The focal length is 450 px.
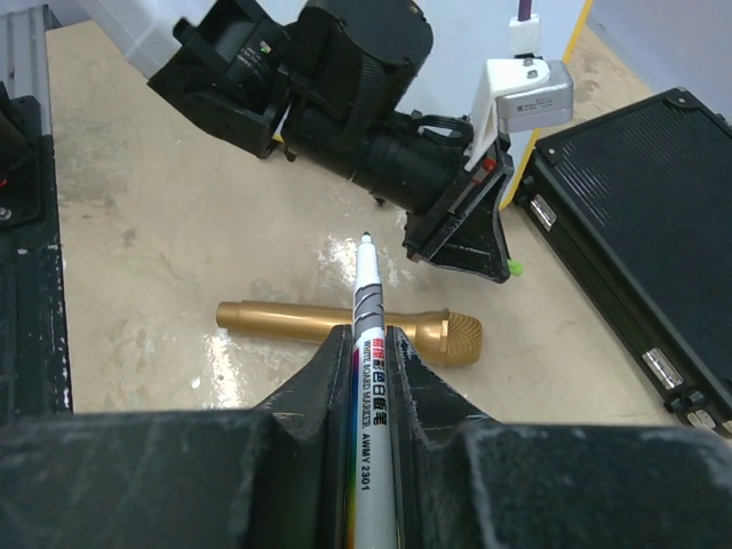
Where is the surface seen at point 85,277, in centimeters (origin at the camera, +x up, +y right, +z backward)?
(0.4, -29.4, -45.1)

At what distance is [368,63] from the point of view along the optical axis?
0.760 feet

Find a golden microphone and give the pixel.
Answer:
(343, 320)

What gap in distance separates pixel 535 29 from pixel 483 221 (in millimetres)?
125

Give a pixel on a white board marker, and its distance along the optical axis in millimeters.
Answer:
(368, 389), 111 millimeters

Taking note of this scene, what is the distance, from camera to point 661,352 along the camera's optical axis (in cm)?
35.6

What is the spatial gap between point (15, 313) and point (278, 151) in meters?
0.310

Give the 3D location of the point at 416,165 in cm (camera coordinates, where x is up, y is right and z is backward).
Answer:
(7.7, 2.8, -29.8)

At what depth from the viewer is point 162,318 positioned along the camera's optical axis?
42.8 cm

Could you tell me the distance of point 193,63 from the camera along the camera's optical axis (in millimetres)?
253

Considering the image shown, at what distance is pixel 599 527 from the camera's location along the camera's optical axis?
0.099 feet

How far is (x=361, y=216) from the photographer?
47.3cm

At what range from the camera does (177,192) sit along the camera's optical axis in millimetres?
495

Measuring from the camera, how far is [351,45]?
0.228 m

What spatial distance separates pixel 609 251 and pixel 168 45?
35.6 cm

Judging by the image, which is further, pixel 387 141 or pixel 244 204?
pixel 244 204

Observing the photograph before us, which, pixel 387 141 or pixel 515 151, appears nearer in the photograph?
pixel 387 141

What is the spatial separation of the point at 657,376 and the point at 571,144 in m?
0.224
